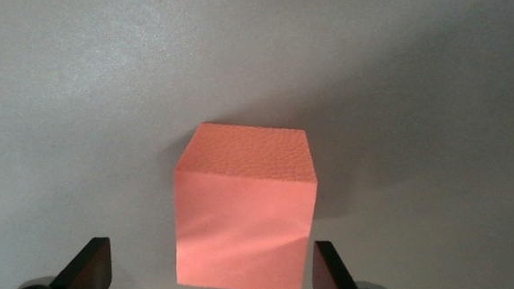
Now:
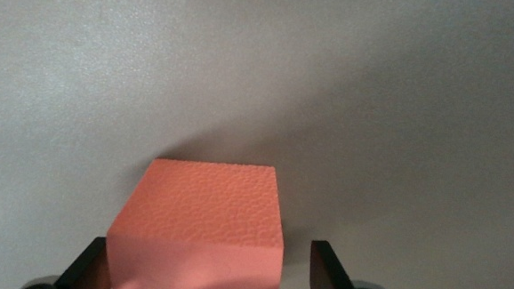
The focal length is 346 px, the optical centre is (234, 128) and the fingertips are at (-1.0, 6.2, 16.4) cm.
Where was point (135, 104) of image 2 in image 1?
[186, 75]
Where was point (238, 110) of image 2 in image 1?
[274, 81]
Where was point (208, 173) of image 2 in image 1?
[248, 133]
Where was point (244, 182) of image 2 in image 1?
[280, 140]
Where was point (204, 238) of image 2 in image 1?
[252, 175]
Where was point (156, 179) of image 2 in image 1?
[205, 136]
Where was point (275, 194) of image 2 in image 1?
[307, 148]
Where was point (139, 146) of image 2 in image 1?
[188, 111]
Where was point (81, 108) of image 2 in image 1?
[140, 78]
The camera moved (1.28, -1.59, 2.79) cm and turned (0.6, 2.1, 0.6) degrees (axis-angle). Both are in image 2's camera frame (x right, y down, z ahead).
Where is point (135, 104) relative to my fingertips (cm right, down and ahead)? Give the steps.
Match in image 1: (186, 75)
Lens distortion: small
With the camera's turn undone = (186, 75) rotated by (-0.6, -2.1, -0.6) degrees = (173, 79)
Shift in x = 173 - 135 = 38 px
Pixels from centre = 173 - 234 = -61 px
Depth = (focal length * move right - pixels from centre * move ahead) / shift = (346 * 1.28 - (-61) * 2.79) / 38 = (442.88 - (-170.19)) / 38 = 613.07 / 38 = 16.1 cm
Right of the camera = (x - centre x) * depth / focal length = (135 - 234) * 16.1 / 346 = -4.6 cm
Down from the camera = (y - centre y) * depth / focal length = (104 - 128) * 16.1 / 346 = -1.1 cm
Offset = (right, down, depth) - fingertips = (-4.6, -1.1, 16.1) - (-1.0, 6.2, 16.4) = (-3.6, -7.3, -0.3) cm
Would closing now pinch that exact spot? no
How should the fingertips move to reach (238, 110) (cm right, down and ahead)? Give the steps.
Match in image 1: (274, 81)
Lens distortion: small
With the camera's turn undone = (274, 81) rotated by (-0.6, -2.1, -0.6) degrees = (261, 84)
Shift in y = 84 - 110 = -26 px
Pixels from centre = 84 - 128 = -44 px
Depth = (focal length * move down - pixels from centre * move ahead) / shift = (346 * (-1.59) - (-44) * 2.79) / (-26) = (-550.14 - (-122.76)) / (-26) = -427.38 / (-26) = 16.4 cm
Right of the camera = (x - centre x) * depth / focal length = (238 - 234) * 16.4 / 346 = 0.2 cm
Down from the camera = (y - centre y) * depth / focal length = (110 - 128) * 16.4 / 346 = -0.9 cm
Offset = (right, down, depth) - fingertips = (0.2, -0.9, 16.4) - (-1.0, 6.2, 16.4) = (1.2, -7.1, 0.0) cm
Would closing now pinch that exact spot? no
